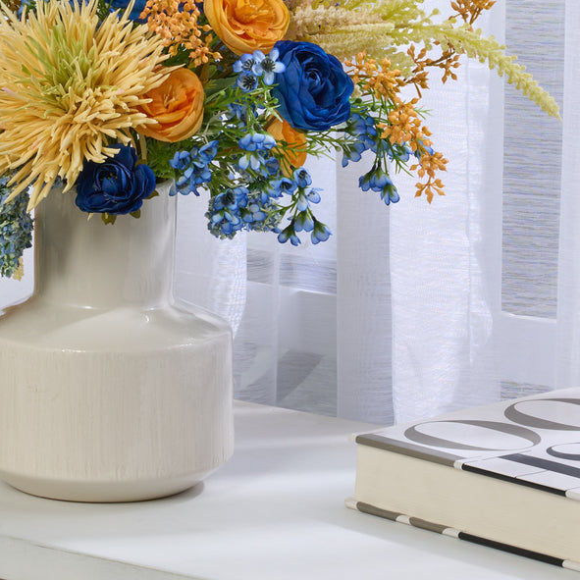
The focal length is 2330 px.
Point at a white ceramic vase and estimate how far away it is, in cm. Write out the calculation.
Location: (103, 366)
Edges: (98, 500), (108, 225)
Apparent size = √((108 - 98)² + (500 - 225)²) = 275 px
Physical size ≈ 17.0 cm
Depth = focal length × physical size / apparent size = 2330 × 17.0 / 275 = 144.0 cm
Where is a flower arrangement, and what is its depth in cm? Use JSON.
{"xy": [110, 56], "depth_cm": 134.9}
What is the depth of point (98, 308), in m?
1.442
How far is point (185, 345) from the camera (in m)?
1.436
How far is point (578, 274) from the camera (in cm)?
169.3
